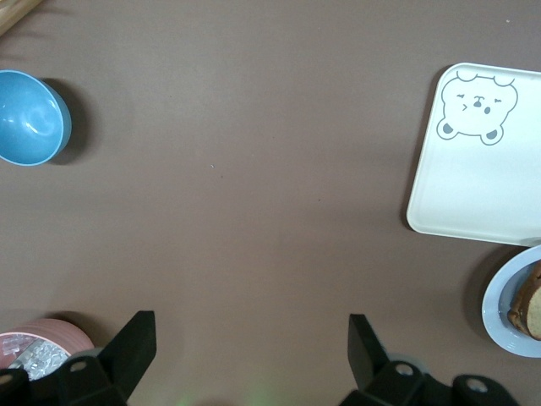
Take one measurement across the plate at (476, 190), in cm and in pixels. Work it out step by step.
Actual size ≈ 26.9 cm
Edge pixels: (472, 238), (494, 67)
Size in the image = √((494 - 472)² + (238 - 67)²) = 172 px
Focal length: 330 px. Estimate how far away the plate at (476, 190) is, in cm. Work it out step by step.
Depth = focal length × actual size / size in the image = 330 × 26.9 / 172 = 51.6 cm
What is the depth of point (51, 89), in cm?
47.1
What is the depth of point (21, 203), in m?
0.56
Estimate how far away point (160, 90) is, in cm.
50.7
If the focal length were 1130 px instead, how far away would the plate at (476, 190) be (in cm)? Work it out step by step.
Depth = focal length × actual size / size in the image = 1130 × 26.9 / 172 = 176.7 cm
